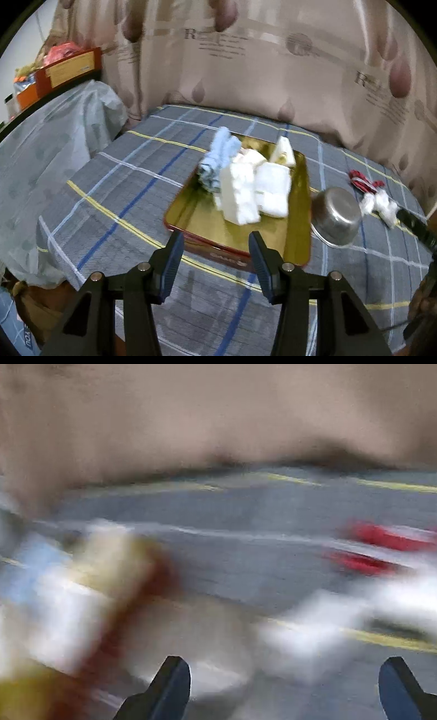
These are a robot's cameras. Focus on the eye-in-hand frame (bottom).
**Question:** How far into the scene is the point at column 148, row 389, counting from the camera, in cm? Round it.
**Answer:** About 48 cm

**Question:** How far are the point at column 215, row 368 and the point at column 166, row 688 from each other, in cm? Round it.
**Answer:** About 44 cm

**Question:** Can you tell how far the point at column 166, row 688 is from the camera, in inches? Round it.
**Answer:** About 4 in

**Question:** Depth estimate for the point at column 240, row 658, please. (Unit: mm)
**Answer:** About 207 mm

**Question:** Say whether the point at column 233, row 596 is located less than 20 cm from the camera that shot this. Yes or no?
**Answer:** No

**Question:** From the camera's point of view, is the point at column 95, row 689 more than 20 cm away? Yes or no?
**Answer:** Yes

